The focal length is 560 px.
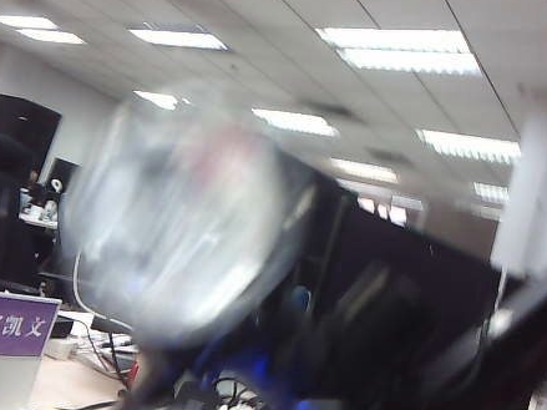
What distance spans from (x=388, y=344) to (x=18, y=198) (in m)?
2.110

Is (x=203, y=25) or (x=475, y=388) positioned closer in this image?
(x=475, y=388)

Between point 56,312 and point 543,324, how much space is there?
0.689 meters

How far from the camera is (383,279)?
14.64 inches

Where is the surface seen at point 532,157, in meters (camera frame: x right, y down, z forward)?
(1.731, -0.316, 3.726)

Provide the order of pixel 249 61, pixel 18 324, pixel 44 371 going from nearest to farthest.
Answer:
pixel 18 324 → pixel 44 371 → pixel 249 61

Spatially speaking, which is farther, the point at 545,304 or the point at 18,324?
the point at 18,324

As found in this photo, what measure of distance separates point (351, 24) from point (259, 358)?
3.431 metres

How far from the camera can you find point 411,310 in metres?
0.355

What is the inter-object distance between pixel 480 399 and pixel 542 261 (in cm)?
346.6

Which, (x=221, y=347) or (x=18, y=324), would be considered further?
(x=18, y=324)

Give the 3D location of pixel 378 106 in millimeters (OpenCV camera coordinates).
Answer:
(896, -843, 4779)

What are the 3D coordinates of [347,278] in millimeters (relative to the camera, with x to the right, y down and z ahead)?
(179, 179, 1379)

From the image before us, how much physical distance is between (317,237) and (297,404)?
127.0 cm

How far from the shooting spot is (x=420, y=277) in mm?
1493

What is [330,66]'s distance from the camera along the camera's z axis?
4.213 metres

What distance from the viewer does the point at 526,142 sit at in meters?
3.787

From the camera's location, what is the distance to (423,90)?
420.1 centimetres

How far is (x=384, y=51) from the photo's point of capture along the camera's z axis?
372.1cm

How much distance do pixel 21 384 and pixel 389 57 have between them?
11.201 ft

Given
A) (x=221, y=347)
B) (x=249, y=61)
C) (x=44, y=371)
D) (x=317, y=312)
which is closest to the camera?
(x=221, y=347)

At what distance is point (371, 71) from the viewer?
4105 mm

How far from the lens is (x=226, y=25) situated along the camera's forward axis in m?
3.957
